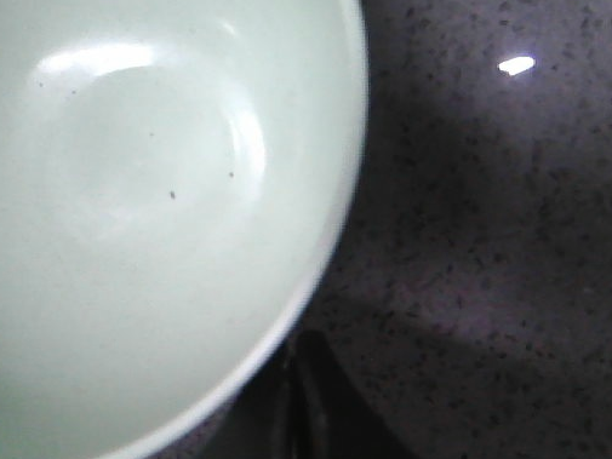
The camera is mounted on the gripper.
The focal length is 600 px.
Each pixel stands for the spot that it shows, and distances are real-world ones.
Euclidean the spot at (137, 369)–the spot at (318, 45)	3.1 inches
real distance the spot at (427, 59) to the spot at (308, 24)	1.6 inches
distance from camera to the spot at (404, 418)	5.5 inches
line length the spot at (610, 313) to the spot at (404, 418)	2.0 inches
